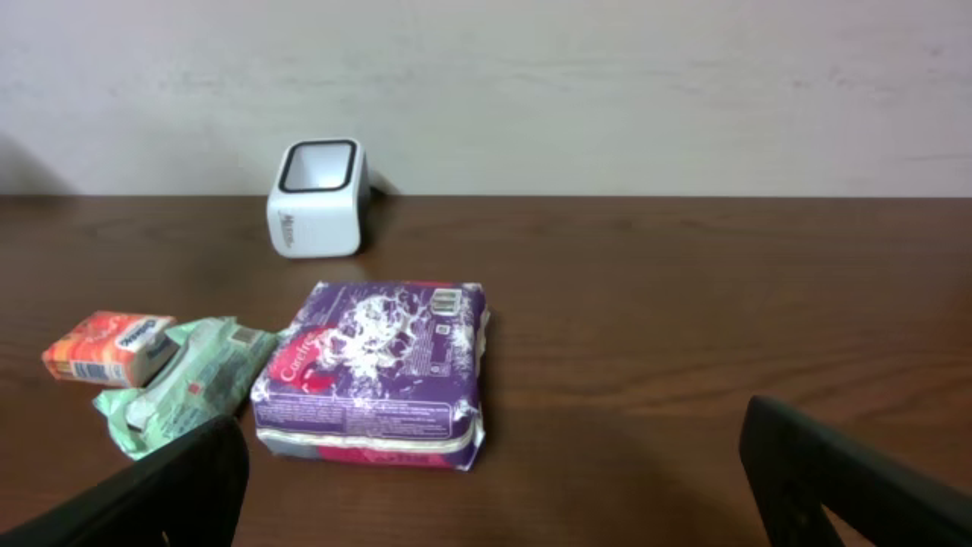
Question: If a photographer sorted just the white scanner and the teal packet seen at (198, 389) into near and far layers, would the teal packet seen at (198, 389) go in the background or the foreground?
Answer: the foreground

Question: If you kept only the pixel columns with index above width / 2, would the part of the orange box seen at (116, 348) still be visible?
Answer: no

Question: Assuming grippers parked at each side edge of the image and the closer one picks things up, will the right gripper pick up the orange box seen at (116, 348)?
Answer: no

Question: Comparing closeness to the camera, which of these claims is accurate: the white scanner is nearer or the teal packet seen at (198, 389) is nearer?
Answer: the teal packet is nearer

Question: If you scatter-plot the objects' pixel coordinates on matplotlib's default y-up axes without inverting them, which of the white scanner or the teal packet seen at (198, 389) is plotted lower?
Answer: the white scanner

